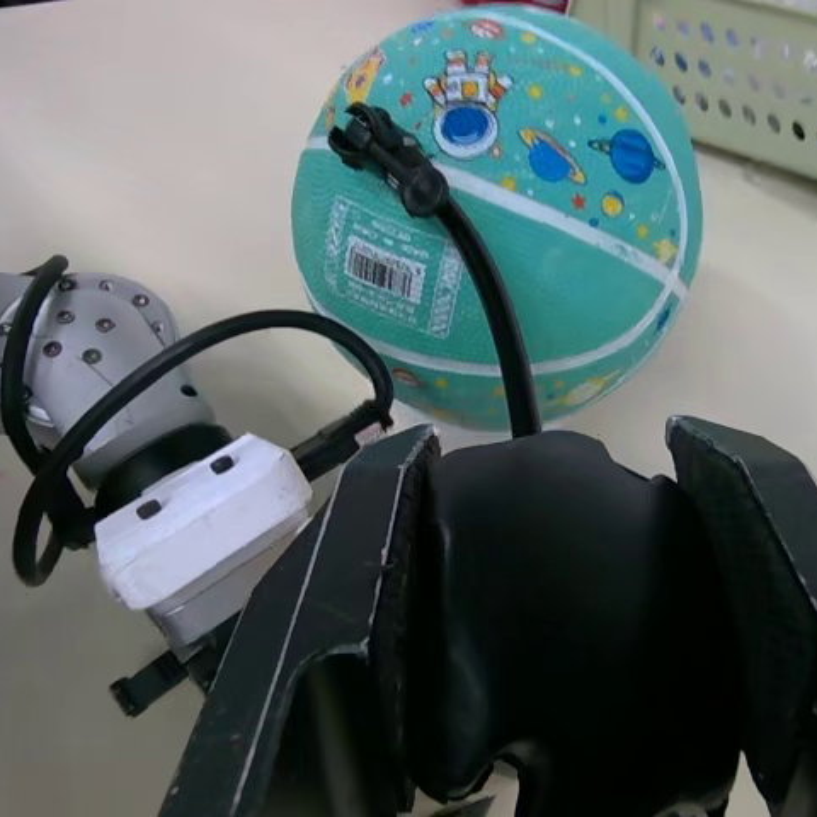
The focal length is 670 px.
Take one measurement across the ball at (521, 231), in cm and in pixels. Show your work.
Actual size ~ 15.5 cm
Opposite edges: (361, 58), (643, 363)
Apparent size = sqrt((643 - 361)**2 + (363 - 58)**2) = 415 px
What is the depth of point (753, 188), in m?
0.48
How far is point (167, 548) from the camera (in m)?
0.15
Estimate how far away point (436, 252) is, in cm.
21.8
